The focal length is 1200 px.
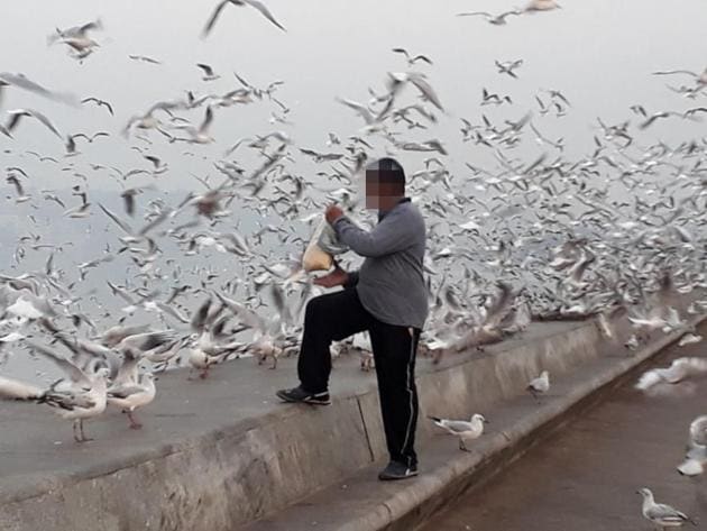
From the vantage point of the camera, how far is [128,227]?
13.0 m

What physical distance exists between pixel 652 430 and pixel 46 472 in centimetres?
651

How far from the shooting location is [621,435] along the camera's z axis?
9.79 metres

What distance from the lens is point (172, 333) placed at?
8.41 meters

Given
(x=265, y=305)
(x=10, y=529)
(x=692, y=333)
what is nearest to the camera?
(x=10, y=529)

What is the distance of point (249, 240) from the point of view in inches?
578

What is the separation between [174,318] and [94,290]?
3495 millimetres

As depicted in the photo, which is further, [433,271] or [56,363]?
[433,271]

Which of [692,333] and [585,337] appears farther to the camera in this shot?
[692,333]

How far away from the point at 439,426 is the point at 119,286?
7088 mm

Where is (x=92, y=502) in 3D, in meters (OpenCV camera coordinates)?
(-0.99, 0.90, 4.54)

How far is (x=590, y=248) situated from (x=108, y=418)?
12400 mm

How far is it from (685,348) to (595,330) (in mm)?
3285

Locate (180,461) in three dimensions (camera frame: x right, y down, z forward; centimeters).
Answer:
(-75, 85, 519)

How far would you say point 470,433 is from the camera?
7559 mm

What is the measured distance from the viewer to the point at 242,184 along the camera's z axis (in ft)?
40.8

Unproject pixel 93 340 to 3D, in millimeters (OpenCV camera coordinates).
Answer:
(-1779, 515, 8219)

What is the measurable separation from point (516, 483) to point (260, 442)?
255 centimetres

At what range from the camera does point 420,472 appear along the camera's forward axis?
22.0 feet

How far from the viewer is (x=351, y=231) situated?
6.02 meters

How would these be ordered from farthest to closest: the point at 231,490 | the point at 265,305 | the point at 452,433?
1. the point at 265,305
2. the point at 452,433
3. the point at 231,490

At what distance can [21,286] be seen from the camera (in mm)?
10008

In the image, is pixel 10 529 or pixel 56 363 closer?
pixel 10 529
